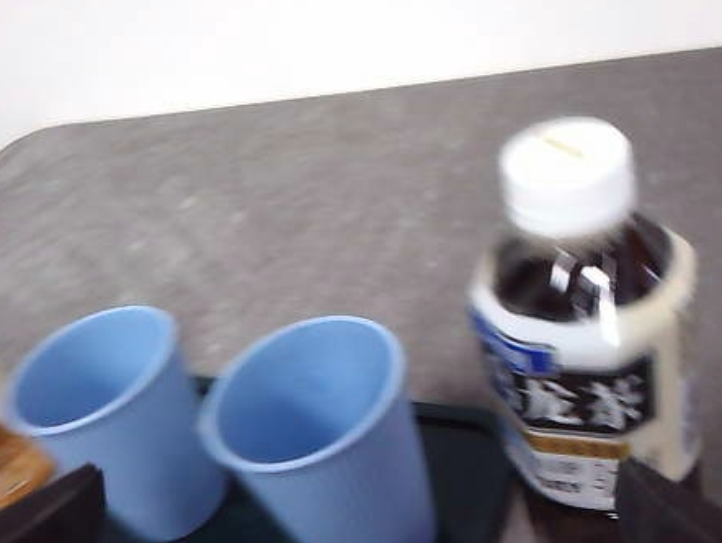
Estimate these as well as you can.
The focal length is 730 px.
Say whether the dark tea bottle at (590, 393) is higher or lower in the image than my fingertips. higher
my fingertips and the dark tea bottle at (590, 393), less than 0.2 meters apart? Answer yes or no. yes
